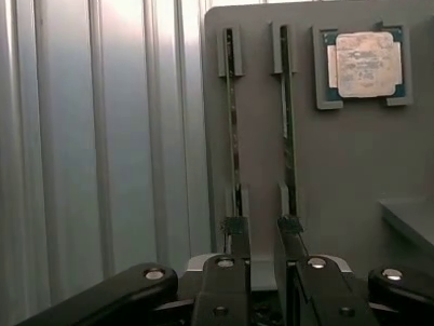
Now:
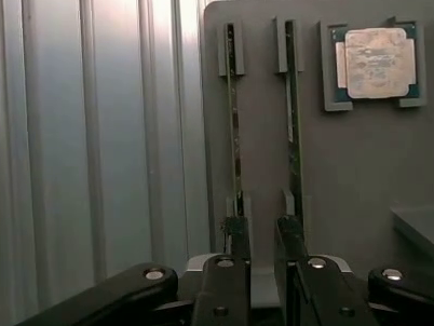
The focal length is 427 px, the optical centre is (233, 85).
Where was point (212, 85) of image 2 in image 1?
[212, 85]
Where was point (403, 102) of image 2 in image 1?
[390, 100]
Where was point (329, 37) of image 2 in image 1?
[321, 40]
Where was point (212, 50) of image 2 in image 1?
[212, 52]
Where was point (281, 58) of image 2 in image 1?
[276, 60]
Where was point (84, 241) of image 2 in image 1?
[93, 231]
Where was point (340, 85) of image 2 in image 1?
[331, 85]
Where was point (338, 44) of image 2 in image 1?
[329, 47]
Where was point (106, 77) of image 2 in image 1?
[113, 77]
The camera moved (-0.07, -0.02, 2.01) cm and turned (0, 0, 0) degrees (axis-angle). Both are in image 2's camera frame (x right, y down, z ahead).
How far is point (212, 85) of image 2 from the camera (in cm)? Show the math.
Match in image 1: (212, 85)
Lens distortion: small
Corrected for the turn = (212, 85) rotated by (0, 0, 0) degrees = (212, 85)
Disparity in x = 212 - 212 = 0 px, too small to triangulate
Depth by eye: about 28.0 cm
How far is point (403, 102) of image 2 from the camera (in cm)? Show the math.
Match in image 1: (390, 100)
Lens distortion: small
Corrected for the turn = (390, 100) rotated by (0, 0, 0) degrees = (390, 100)
Disparity in x = 390 - 403 = -13 px
Pixels from centre = 390 - 233 = 157 px
Depth = (focal length * move right - pixels from centre * move ahead) / disparity = (427 * (-0.07) - 157 * 2.01) / (-13) = (-29.89 - 315.57) / (-13) = -345.46 / (-13) = 26.6 cm
